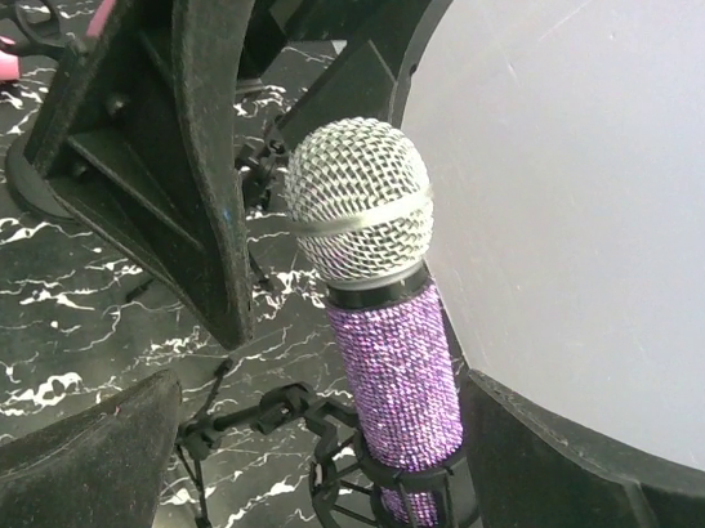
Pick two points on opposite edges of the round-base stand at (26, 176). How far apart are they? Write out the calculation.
Real span ≈ 8.3 cm
Edge pixels: (10, 147), (50, 220)
Span in pixels = √((50 - 10)² + (220 - 147)²) = 83 px
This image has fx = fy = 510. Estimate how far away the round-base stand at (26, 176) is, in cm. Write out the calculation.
Depth = focal length × real span / span in pixels = 510 × 8.3 / 83 = 51.0 cm
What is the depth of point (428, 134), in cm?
71.1
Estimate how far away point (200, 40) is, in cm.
10.6
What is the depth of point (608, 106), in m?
0.525
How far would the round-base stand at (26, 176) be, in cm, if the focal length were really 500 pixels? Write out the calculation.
Depth = focal length × real span / span in pixels = 500 × 8.3 / 83 = 50.0 cm
